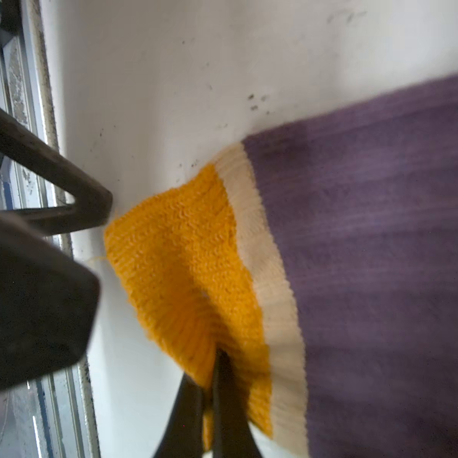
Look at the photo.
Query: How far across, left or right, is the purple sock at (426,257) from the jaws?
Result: 4.8 cm to the right
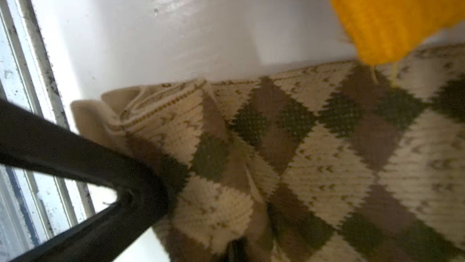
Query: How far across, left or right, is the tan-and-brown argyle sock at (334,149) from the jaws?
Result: 4.5 cm to the right
